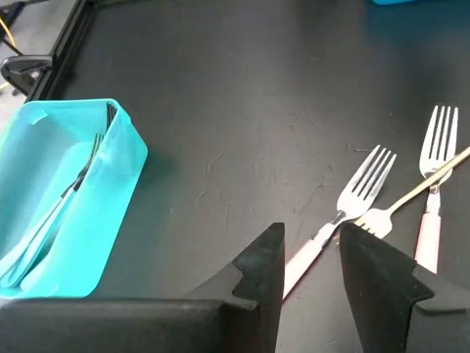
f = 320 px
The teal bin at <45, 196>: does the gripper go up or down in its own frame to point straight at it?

down

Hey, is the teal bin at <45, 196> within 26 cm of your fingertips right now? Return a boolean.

false

